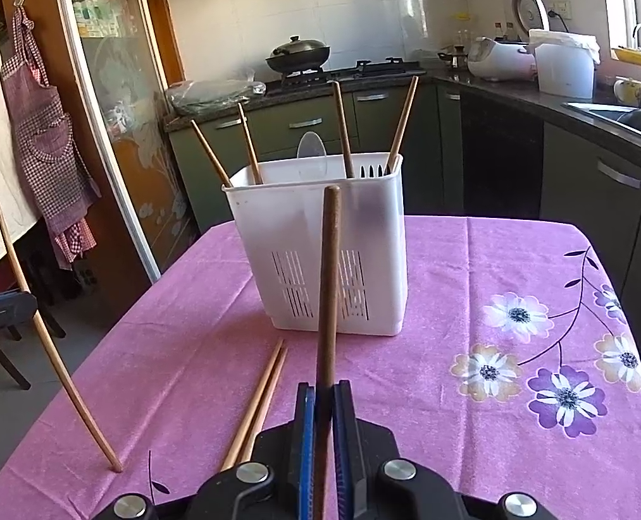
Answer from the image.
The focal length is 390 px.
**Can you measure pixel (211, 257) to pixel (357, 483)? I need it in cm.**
51.5 centimetres

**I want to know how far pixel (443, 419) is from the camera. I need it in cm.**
26.6 centimetres

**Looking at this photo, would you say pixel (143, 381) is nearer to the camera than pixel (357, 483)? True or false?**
False

